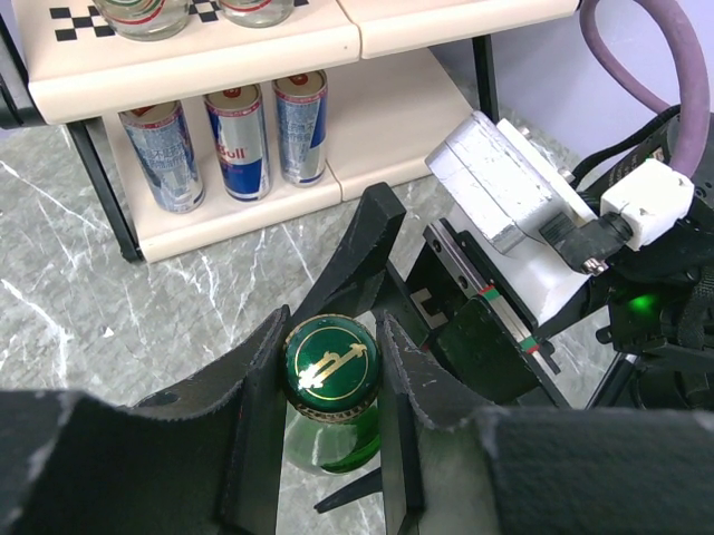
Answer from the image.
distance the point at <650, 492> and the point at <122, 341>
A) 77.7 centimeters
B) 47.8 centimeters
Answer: B)
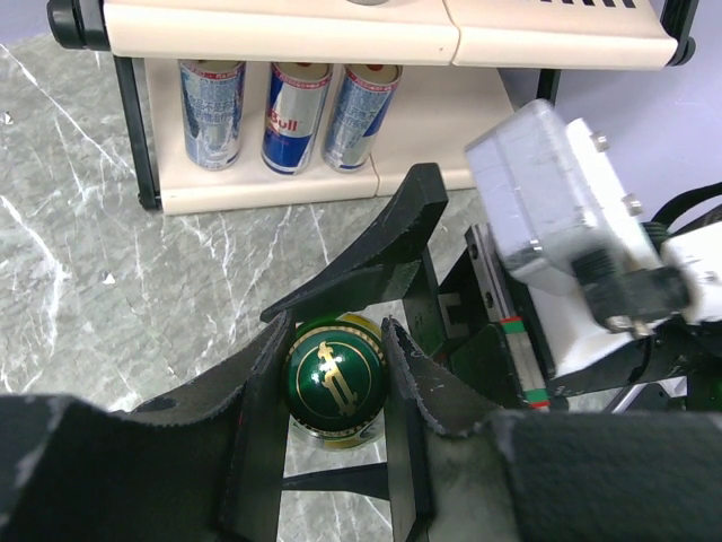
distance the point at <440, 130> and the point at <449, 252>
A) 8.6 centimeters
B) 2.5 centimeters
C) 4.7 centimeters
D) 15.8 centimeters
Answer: D)
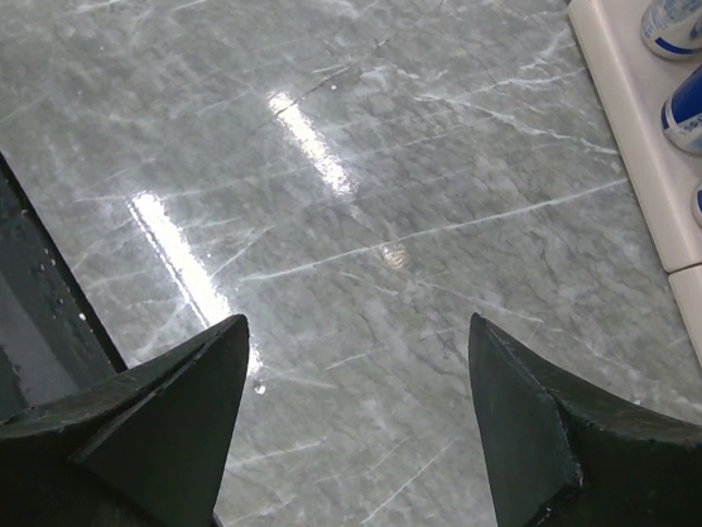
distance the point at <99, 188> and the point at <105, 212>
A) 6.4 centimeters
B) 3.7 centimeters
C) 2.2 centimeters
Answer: C)
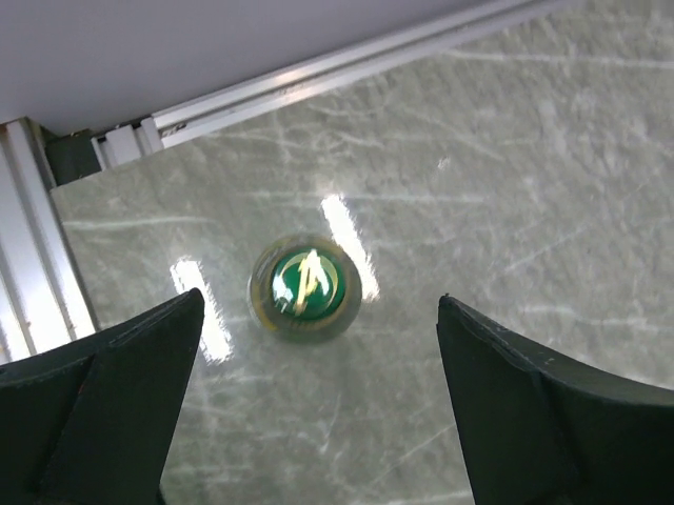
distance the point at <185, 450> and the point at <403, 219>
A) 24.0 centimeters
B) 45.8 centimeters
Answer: A)
